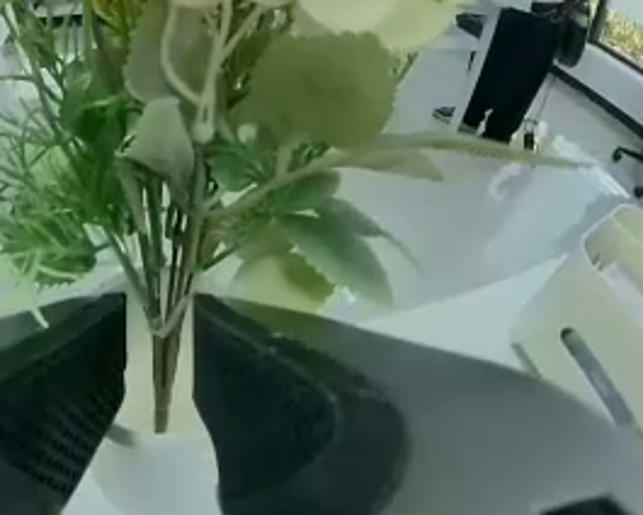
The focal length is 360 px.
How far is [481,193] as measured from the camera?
1.85 m

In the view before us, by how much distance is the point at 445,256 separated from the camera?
5.126 ft

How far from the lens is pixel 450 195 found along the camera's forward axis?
70.71 inches

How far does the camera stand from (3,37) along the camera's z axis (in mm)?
768

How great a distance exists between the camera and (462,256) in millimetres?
1578
